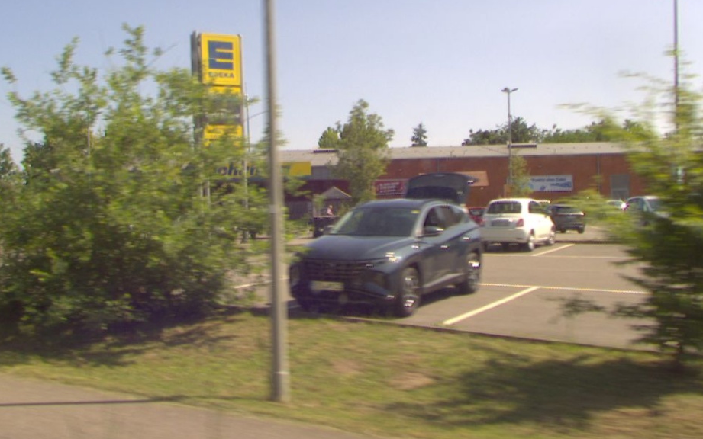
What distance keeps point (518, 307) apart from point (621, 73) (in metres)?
6.05

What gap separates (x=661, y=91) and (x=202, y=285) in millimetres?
6651

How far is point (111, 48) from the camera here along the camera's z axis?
34.1ft

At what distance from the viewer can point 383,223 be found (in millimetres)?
12202

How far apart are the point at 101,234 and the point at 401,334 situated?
450 centimetres

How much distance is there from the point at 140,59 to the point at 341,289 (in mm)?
4147

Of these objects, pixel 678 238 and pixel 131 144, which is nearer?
pixel 678 238

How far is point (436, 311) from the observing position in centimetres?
1153

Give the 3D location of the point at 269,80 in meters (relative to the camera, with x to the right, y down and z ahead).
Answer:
(-0.76, -1.24, 6.86)

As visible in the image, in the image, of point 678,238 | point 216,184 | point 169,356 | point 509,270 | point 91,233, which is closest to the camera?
point 678,238

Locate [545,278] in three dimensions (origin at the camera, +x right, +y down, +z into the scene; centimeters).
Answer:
(389, 115, 1555)

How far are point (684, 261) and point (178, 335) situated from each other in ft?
20.2

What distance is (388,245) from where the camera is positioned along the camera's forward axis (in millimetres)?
10803

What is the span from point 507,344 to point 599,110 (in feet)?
10.4

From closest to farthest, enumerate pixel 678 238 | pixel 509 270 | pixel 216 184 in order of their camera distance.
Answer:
pixel 678 238 < pixel 216 184 < pixel 509 270

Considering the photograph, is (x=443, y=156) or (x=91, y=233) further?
(x=443, y=156)

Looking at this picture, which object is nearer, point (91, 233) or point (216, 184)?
point (91, 233)

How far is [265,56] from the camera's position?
6794mm

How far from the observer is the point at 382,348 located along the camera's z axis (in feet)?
28.6

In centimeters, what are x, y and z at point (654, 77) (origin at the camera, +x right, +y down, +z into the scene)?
(258, -117, 666)

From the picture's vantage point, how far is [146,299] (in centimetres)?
1105

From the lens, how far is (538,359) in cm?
819

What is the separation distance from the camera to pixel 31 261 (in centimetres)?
1232
